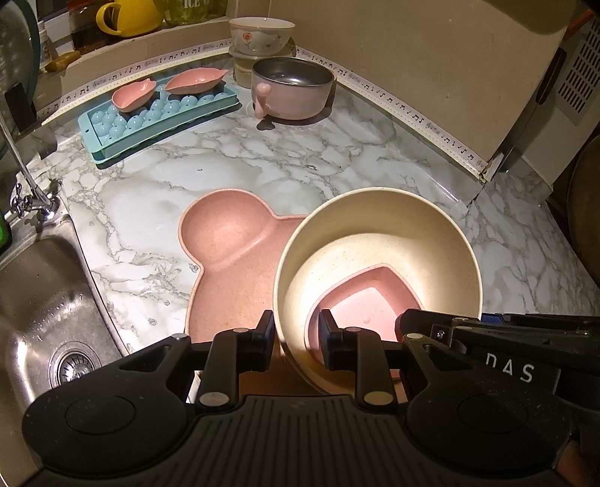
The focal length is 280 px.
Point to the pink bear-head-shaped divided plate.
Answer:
(225,240)

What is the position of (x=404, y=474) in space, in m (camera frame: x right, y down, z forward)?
(0.019, 0.041, 0.036)

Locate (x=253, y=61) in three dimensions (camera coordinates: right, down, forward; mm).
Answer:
(-75, -324, 404)

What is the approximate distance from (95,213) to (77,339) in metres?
0.225

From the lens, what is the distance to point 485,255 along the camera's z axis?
33.1 cm

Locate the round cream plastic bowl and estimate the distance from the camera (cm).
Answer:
(379, 240), 17.5 cm

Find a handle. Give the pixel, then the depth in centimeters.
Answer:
(263, 100), 34.2 centimeters

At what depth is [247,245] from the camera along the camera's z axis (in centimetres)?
22.8

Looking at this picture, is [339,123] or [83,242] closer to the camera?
[83,242]

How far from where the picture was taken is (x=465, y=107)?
11.85 inches

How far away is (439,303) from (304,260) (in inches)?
3.43

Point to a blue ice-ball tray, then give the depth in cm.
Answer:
(158, 116), 34.0 cm

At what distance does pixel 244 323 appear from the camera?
20.8cm

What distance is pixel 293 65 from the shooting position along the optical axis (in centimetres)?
40.3

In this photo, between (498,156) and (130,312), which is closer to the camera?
(130,312)

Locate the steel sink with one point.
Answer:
[45, 300]

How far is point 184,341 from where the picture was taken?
0.091 meters

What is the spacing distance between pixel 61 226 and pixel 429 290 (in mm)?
415

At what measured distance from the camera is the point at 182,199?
298mm

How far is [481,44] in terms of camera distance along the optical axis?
22.5cm

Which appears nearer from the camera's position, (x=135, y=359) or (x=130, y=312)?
(x=135, y=359)

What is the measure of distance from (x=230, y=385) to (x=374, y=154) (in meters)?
0.401
